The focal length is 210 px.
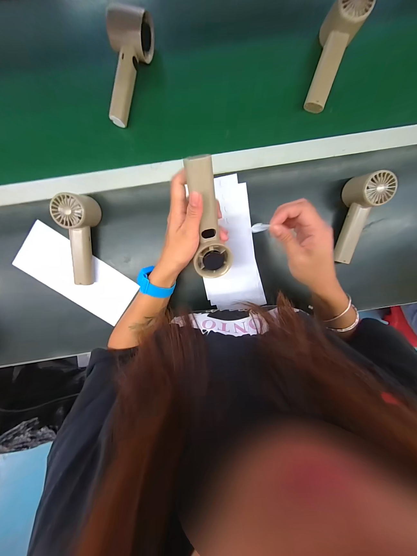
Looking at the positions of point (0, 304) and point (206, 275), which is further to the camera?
point (0, 304)

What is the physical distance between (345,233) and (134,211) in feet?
1.303

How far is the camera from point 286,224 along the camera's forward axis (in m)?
0.306

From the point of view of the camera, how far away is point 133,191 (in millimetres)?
379

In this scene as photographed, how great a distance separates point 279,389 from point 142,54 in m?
0.513

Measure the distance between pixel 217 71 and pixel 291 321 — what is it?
19.71 inches

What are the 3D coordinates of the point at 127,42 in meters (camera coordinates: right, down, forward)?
(-0.124, -0.363, 0.317)

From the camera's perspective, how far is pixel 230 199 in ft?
1.265

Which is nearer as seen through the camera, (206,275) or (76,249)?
(206,275)

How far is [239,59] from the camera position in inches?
15.56

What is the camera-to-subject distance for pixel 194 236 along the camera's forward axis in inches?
10.79

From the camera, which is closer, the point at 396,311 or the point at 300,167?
the point at 300,167

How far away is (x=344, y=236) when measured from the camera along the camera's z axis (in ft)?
1.266

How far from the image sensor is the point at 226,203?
1.266 ft

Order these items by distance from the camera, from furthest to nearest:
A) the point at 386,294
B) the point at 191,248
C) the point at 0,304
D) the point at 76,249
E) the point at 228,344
1. the point at 386,294
2. the point at 0,304
3. the point at 76,249
4. the point at 191,248
5. the point at 228,344

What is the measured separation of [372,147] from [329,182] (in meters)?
0.090

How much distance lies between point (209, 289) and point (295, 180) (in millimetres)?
259

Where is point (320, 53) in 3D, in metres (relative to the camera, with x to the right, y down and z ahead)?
(0.190, -0.379, 0.347)

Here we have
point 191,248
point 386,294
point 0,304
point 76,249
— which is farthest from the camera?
point 386,294

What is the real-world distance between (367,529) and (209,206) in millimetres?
272

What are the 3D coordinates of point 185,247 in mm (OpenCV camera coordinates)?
(-32, -42, 278)

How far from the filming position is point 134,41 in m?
0.317

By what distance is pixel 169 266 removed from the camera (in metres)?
0.295
